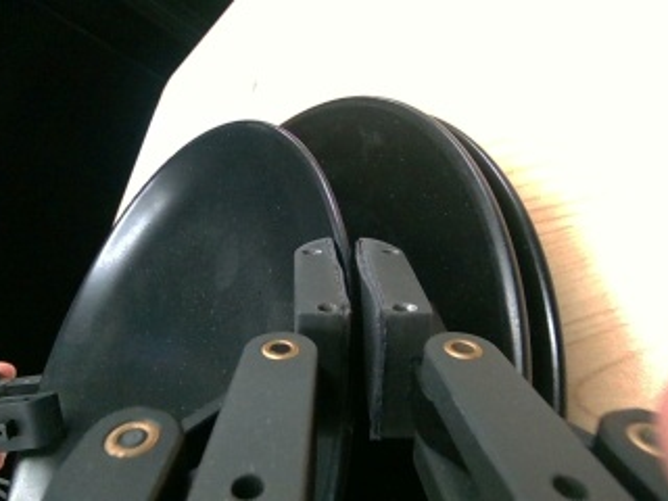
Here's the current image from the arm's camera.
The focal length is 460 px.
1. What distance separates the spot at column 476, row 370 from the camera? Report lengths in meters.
About 0.063m.
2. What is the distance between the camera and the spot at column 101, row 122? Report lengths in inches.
About 34.9in.
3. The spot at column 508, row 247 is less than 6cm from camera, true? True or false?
False.
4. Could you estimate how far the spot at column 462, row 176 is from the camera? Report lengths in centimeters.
About 11.2cm.
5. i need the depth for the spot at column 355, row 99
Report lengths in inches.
About 6.2in.
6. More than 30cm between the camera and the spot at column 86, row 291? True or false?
False.
